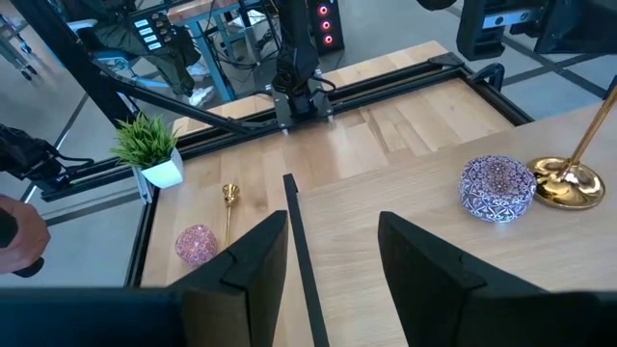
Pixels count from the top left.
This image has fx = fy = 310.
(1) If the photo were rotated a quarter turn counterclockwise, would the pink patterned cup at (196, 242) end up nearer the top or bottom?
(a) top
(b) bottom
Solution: (b)
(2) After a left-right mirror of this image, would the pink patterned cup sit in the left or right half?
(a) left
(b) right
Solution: (b)
